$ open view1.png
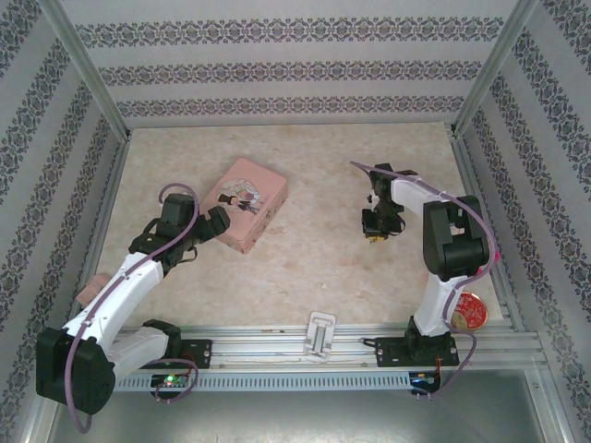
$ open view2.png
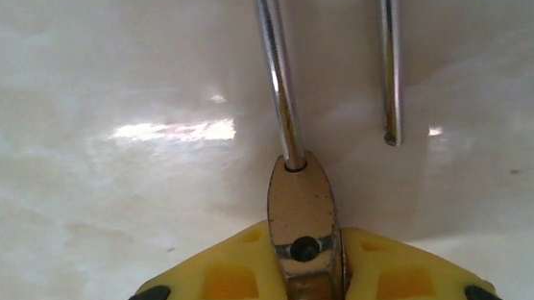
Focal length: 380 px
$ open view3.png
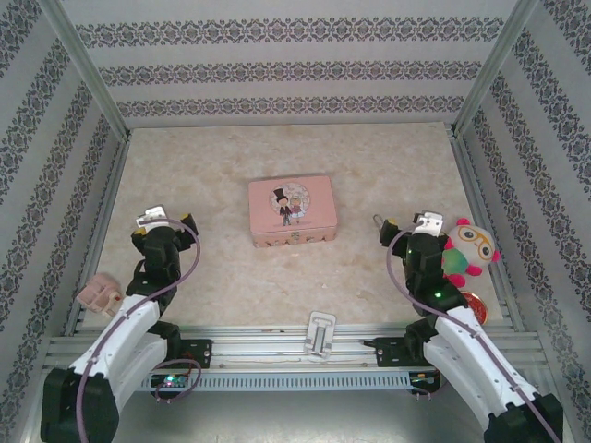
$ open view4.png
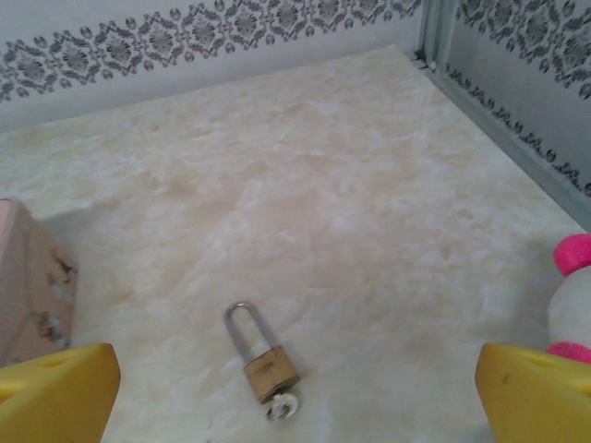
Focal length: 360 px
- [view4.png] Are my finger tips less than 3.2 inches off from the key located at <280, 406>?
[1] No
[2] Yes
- 1
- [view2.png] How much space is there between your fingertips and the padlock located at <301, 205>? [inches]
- 0.9 inches
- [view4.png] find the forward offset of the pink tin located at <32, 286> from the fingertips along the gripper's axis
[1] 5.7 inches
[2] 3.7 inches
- 1
